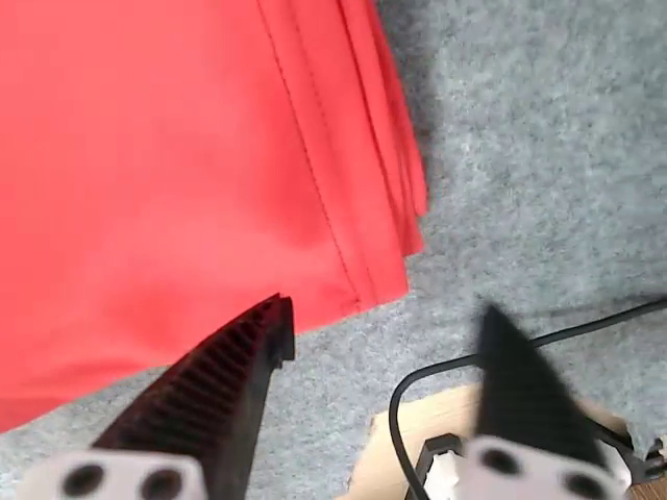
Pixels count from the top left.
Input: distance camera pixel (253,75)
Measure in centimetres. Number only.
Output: 13.6
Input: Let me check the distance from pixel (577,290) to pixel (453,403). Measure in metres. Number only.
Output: 0.078
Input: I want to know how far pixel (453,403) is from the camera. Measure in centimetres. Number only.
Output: 22.4
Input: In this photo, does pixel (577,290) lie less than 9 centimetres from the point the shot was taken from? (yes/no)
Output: No.
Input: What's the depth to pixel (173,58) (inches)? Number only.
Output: 5.3
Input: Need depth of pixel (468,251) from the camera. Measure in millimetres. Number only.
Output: 176
